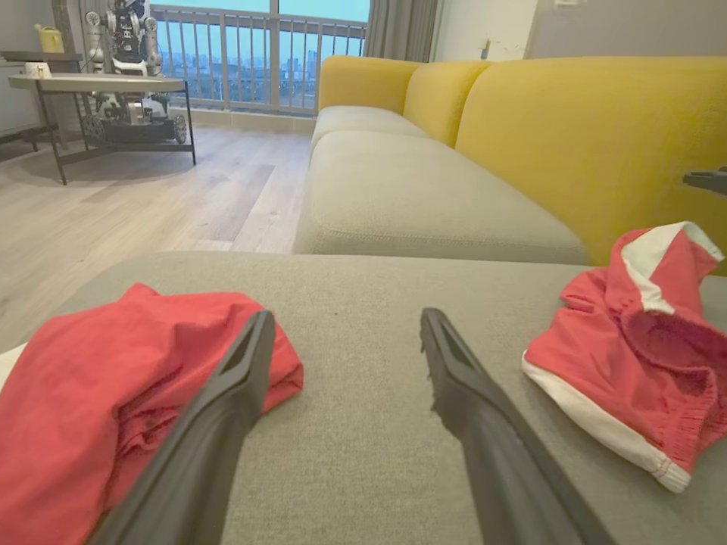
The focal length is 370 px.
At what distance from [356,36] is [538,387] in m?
3.171

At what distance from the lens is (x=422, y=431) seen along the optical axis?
0.250 metres

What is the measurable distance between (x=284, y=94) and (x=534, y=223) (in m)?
2.817

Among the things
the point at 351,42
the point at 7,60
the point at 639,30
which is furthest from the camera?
the point at 351,42

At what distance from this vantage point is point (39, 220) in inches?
48.02

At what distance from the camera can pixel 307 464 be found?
0.223 meters

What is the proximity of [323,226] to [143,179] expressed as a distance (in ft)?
4.669

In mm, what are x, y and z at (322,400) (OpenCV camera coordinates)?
(-30, 90, 264)

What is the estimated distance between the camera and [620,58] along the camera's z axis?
30.22 inches

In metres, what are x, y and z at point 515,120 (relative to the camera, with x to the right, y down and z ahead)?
(0.419, -0.422, 1.030)

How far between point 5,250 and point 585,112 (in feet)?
5.252

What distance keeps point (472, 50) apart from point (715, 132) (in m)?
1.746

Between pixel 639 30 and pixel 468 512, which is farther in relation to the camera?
pixel 639 30

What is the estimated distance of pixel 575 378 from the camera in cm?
25.6

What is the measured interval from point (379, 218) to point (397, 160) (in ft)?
1.391

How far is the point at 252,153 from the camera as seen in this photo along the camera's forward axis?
2.263m

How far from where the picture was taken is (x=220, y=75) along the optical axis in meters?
2.876

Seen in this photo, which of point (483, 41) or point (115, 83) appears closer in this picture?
point (115, 83)

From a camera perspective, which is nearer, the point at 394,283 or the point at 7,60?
the point at 394,283

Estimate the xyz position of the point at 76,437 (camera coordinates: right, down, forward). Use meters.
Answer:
(-0.145, 0.084, 0.177)

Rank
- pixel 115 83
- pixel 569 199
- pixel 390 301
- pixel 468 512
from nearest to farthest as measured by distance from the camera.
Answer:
pixel 468 512, pixel 390 301, pixel 569 199, pixel 115 83

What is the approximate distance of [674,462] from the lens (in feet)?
0.741

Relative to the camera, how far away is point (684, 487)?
0.235 metres
